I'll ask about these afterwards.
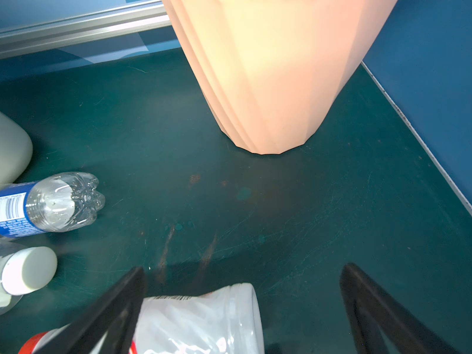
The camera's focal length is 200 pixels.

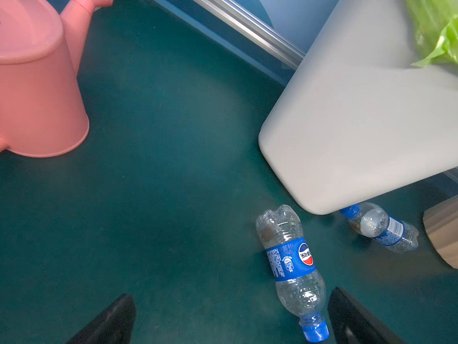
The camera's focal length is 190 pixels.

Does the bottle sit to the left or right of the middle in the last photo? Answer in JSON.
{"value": "right"}
